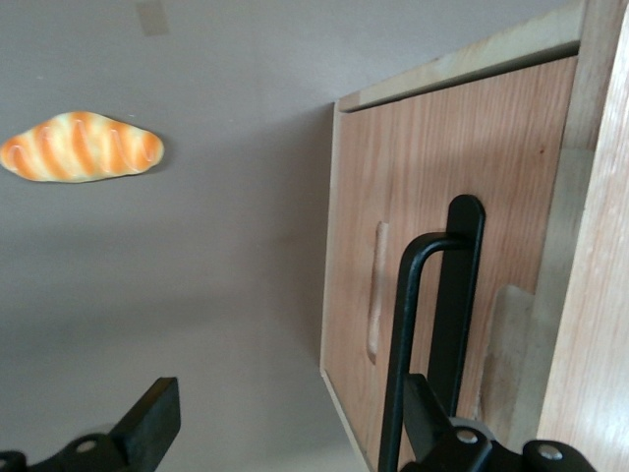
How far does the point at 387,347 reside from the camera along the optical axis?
0.30 m

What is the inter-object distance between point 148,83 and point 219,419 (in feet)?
1.30

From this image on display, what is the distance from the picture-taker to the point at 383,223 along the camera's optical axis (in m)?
0.30

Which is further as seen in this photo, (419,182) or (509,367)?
(419,182)

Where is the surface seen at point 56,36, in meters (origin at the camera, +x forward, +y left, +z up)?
(0.348, 0.239, 0.188)

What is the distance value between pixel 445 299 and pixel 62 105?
0.38 m

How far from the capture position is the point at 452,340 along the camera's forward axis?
204 millimetres

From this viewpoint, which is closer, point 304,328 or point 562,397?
point 562,397

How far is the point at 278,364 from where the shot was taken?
1.575 ft

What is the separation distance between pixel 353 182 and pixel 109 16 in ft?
0.91

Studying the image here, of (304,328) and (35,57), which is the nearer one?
(35,57)

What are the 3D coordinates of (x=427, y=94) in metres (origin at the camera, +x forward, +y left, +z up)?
(0.235, -0.068, 0.091)

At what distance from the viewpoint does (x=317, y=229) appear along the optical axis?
1.487 feet

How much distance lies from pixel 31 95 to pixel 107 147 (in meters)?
0.09

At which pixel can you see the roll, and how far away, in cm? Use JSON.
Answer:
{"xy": [81, 146], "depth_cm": 34.1}

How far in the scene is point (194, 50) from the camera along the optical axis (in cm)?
37.7

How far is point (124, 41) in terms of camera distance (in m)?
0.36

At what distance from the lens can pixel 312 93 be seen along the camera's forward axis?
415 millimetres
